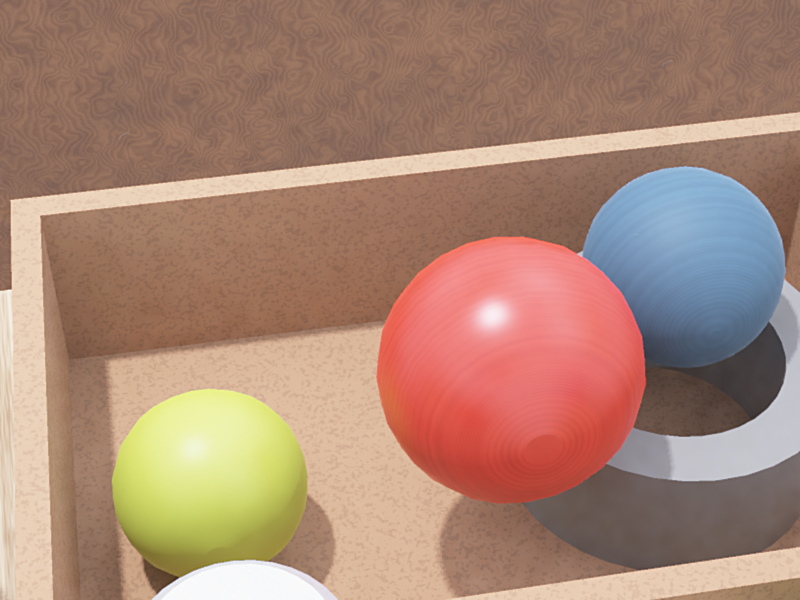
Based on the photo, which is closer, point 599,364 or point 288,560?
point 599,364

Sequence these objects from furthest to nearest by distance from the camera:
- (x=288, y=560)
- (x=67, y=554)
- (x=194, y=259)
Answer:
(x=194, y=259)
(x=288, y=560)
(x=67, y=554)

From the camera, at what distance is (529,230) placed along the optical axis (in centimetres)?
60.4

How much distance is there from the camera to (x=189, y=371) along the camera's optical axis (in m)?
0.60

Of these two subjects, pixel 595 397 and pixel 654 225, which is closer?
pixel 595 397

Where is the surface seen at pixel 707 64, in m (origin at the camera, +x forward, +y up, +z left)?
(1.093, 0.159, -0.208)

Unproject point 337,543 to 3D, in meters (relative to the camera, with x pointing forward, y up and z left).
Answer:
(0.547, -0.082, 0.021)

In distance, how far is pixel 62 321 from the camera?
593mm

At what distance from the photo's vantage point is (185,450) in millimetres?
497

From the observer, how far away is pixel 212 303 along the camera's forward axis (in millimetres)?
600

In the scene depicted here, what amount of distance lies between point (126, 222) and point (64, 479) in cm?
9.5

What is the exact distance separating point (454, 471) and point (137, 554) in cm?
13.3

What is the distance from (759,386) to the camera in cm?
57.5

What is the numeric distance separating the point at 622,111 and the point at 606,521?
2.023ft

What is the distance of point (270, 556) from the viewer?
20.36 inches

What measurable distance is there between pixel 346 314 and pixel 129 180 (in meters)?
0.47

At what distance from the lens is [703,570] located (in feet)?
1.48
